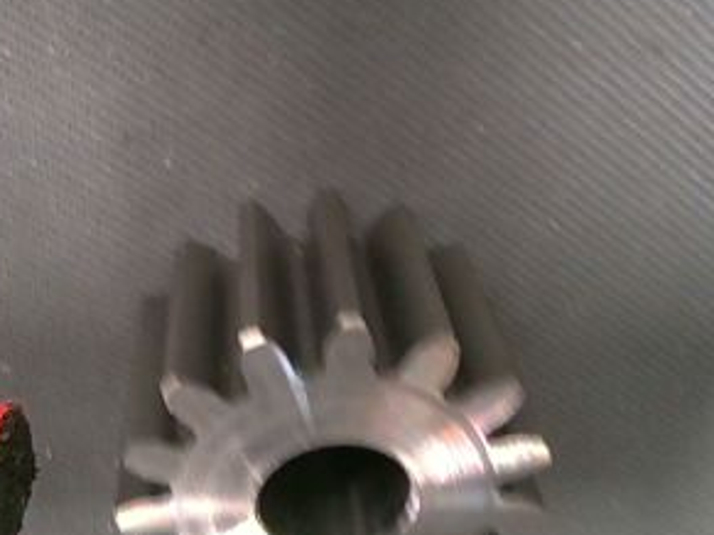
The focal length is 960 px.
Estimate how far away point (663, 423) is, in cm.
12.1
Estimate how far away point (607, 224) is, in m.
0.11
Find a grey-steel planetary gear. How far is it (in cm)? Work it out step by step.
Pixel: (322, 465)
Edges: (139, 395), (549, 458)
Apparent span = sqrt((549 - 139)**2 + (458 - 395)**2) = 415 px
Physical span ~ 4.1 cm
Depth = focal length * physical span / apparent span = 960 * 4.1 / 415 = 9.5 cm
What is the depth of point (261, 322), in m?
0.09
